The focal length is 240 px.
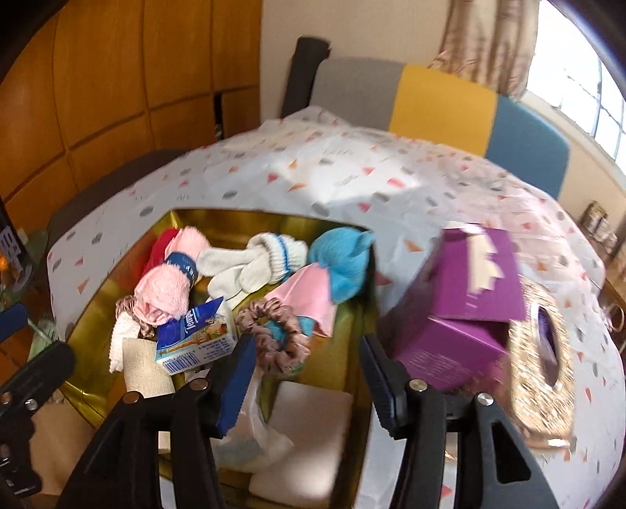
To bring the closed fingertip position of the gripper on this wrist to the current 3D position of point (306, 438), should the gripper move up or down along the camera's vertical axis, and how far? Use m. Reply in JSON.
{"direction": "down", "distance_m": 0.079}

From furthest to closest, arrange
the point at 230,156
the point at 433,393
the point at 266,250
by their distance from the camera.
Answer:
the point at 230,156 > the point at 266,250 > the point at 433,393

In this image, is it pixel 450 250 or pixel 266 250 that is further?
pixel 266 250

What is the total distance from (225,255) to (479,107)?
97.3cm

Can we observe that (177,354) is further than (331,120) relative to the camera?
No

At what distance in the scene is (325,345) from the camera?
0.220m

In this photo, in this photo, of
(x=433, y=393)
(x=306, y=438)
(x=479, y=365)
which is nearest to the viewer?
(x=433, y=393)

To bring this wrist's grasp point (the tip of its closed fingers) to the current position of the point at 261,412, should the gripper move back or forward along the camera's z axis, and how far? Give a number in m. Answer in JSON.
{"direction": "forward", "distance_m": 0.022}

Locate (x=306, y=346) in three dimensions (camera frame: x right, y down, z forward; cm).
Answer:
(-0.1, 5.3, 17.1)

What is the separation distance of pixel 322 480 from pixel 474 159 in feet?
3.076

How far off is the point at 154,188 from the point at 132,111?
592mm

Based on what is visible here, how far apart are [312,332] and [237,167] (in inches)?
16.44

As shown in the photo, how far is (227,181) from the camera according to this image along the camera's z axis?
1.444ft

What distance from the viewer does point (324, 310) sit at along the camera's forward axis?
20.0 centimetres

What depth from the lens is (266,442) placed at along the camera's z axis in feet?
0.394

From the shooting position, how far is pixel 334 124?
0.826 m

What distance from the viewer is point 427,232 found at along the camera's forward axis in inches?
14.36

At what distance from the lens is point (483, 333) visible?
10.6 centimetres

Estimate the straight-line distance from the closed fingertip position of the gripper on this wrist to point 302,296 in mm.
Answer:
82

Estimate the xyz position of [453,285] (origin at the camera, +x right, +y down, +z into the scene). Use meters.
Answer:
(0.084, 0.007, 0.120)

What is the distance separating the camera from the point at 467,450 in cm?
4.7

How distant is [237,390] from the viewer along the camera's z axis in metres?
0.083

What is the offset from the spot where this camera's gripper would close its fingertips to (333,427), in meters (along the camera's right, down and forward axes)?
(0.018, 0.072, 0.015)

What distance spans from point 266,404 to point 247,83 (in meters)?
1.536

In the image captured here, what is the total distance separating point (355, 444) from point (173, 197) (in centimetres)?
49.6

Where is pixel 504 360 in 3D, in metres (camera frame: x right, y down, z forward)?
(0.133, 0.059, 0.114)

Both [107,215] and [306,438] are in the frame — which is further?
[107,215]
